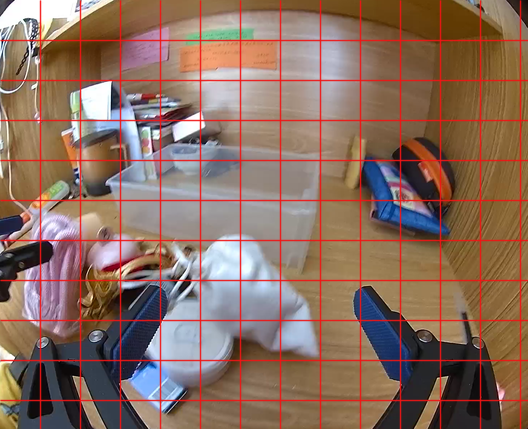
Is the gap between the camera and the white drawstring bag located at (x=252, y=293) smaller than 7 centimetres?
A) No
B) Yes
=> A
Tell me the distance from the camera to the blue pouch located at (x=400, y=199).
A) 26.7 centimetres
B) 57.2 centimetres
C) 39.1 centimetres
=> A
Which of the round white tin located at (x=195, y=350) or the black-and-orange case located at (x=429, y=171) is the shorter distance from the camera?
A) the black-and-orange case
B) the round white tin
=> B
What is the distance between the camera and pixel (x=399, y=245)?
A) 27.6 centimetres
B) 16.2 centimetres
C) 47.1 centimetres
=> A
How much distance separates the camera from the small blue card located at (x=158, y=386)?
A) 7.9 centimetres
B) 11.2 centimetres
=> B
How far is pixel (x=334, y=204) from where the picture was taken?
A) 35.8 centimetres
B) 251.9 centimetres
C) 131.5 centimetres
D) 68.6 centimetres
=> A
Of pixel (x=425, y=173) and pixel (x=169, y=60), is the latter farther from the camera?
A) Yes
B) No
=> A
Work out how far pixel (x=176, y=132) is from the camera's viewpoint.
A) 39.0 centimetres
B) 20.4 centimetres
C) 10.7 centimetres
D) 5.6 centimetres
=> A
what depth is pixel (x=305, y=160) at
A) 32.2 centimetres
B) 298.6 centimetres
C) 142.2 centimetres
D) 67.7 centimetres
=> A
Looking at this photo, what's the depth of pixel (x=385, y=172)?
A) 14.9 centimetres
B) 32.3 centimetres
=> B
